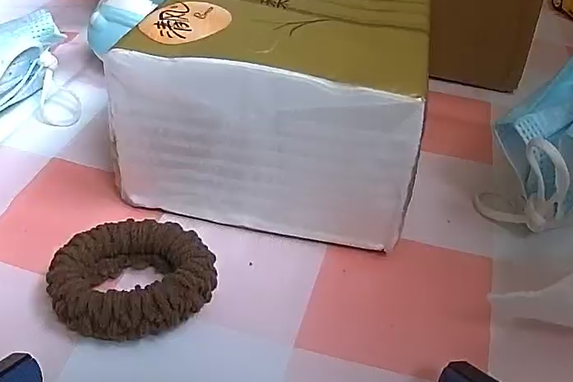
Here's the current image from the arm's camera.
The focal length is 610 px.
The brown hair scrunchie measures 5 centimeters across.
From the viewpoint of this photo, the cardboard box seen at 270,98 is 17 centimeters away.
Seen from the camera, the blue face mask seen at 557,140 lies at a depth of 17 centimeters.
